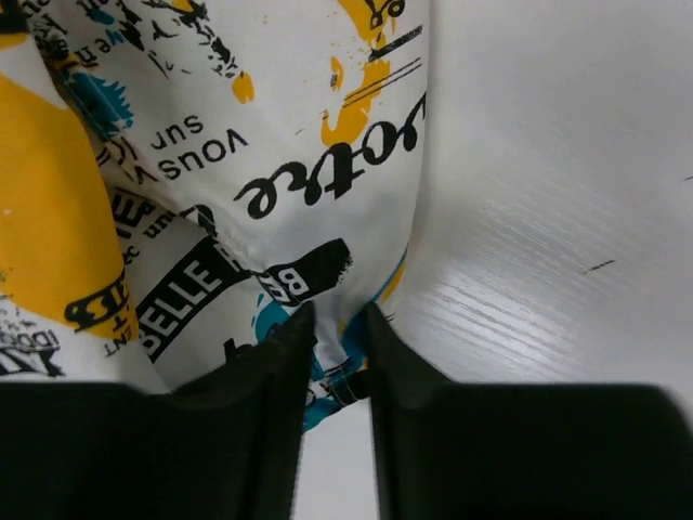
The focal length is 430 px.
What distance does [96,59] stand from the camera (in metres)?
0.11

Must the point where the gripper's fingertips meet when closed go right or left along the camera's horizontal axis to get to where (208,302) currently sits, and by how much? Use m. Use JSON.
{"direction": "left", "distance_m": 0.044}

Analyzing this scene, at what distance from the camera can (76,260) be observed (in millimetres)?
94

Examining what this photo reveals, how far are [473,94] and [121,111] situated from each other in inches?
3.82

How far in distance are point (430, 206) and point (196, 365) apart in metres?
0.10

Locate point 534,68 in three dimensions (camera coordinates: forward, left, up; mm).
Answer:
(117, -50, 52)

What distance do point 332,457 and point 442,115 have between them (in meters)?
0.16

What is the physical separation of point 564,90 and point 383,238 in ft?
0.22

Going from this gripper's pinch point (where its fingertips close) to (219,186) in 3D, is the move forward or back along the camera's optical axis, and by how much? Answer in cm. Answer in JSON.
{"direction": "back", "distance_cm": 2.8}

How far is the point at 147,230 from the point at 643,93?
0.490ft

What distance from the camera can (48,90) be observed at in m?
0.08

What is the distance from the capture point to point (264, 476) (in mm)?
72

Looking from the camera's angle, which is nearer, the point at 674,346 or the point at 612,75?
the point at 612,75

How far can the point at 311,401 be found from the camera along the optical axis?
151 millimetres

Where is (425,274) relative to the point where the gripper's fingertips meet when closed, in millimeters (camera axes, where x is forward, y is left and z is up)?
(2, -30, 13)

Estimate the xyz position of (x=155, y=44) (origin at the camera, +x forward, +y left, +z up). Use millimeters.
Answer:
(110, 53, 55)

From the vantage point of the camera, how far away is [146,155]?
4.54 inches

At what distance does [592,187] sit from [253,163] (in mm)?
102

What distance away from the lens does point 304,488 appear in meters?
0.21

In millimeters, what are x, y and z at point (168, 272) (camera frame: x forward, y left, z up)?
(137, 61, -5)

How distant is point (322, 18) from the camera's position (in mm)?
110

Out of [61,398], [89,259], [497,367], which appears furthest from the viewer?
[497,367]

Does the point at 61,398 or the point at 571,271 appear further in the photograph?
the point at 571,271

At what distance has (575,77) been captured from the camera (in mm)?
117

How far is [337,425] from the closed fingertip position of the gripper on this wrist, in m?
0.07

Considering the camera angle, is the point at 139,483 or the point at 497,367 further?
the point at 497,367

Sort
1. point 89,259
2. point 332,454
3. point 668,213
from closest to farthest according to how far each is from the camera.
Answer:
1. point 89,259
2. point 668,213
3. point 332,454
